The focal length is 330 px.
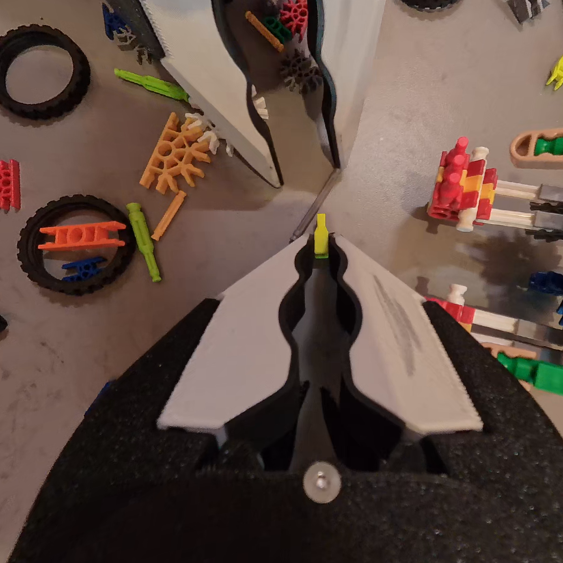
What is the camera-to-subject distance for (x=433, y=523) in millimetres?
45

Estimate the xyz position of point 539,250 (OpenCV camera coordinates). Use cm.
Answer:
(12.6, -1.6, 14.1)

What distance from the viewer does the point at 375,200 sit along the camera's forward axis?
5.99 inches

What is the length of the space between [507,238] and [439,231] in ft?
0.11

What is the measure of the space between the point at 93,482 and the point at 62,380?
11.6cm

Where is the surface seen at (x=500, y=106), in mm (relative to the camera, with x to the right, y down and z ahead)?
(113, -90, 150)

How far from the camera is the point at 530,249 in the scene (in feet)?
0.46

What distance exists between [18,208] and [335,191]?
5.77 inches

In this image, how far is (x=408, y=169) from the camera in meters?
0.15

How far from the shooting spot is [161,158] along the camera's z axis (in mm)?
158

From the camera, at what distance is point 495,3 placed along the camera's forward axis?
0.508 ft

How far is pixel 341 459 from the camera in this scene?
14.2 centimetres

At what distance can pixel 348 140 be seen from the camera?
136 millimetres

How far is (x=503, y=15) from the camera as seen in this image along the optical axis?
0.15 m

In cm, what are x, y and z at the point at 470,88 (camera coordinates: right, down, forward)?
(9.8, -9.9, 15.2)

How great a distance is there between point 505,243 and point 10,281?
0.751 feet

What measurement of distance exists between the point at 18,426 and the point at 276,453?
0.11 metres
